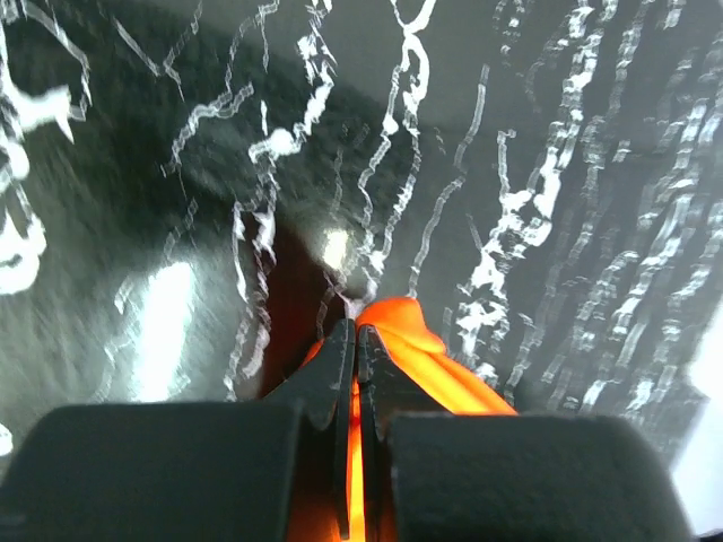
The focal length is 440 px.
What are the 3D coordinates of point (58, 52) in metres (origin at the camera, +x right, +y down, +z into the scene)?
(-0.097, -0.071, 0.139)

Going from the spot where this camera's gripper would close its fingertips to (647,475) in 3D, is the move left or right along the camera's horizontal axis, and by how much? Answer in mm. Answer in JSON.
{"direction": "right", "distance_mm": 23}

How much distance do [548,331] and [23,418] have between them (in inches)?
13.31

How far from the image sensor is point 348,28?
18.6cm

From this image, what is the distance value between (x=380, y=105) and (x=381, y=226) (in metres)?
0.059

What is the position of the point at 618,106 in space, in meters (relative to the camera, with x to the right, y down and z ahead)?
(0.179, -0.118, 0.306)

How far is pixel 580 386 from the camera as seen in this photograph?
1.381 ft

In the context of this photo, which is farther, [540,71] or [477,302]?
[477,302]

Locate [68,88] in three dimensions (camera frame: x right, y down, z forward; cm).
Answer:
(-9.7, -6.1, 14.3)

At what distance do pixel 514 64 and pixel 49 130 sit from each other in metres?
0.223

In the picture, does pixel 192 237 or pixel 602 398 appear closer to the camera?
pixel 192 237

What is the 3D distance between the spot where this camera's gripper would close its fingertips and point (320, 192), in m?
0.082

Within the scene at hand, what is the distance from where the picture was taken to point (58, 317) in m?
0.164

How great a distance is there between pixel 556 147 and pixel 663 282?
25.9 centimetres

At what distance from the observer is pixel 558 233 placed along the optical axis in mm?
317

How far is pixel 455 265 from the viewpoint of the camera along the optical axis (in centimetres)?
27.0

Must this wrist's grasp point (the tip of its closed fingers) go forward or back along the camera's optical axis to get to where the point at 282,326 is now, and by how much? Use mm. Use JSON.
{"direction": "forward", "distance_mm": 69}

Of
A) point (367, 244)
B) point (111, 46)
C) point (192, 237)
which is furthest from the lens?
point (367, 244)

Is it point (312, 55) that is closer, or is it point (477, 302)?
point (312, 55)

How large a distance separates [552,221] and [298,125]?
204 millimetres

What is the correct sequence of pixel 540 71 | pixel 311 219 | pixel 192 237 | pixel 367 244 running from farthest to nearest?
1. pixel 540 71
2. pixel 367 244
3. pixel 311 219
4. pixel 192 237

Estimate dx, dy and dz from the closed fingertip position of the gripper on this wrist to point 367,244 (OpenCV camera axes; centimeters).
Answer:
(0.4, -3.5, 8.0)

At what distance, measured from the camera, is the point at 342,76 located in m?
0.192

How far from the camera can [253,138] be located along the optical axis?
0.592ft

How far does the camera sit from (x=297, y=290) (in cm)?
21.6

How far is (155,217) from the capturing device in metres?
0.170
